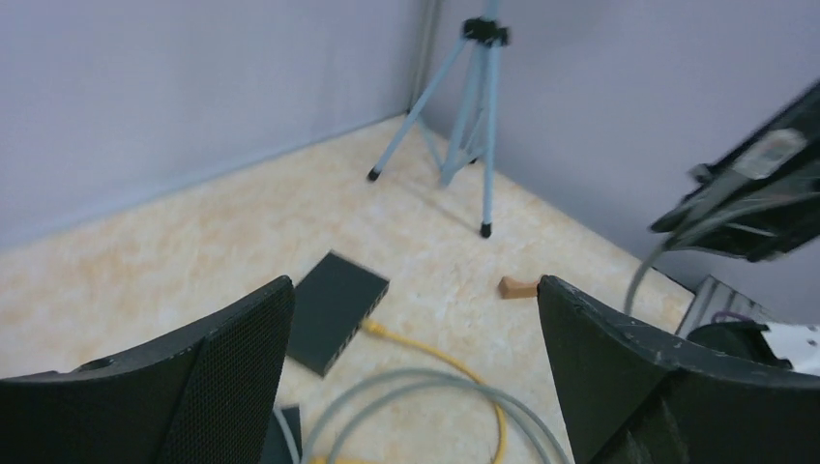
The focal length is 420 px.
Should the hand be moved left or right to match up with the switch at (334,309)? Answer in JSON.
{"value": "left"}
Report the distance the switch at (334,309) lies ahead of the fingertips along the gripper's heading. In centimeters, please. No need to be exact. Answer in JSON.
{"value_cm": 19}
